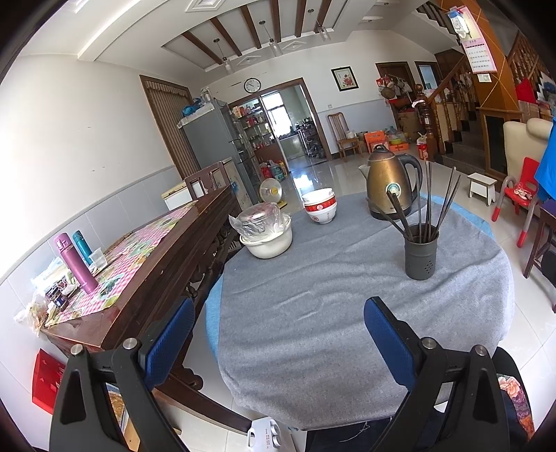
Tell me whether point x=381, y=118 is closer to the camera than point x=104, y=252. No.
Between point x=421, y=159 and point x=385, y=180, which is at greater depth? Point x=421, y=159 lies farther out.
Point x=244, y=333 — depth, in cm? It's roughly 45 cm from the lens.
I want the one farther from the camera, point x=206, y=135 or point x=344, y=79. Point x=344, y=79.
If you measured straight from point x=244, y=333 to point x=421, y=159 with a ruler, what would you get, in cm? My estimate is 357 cm.
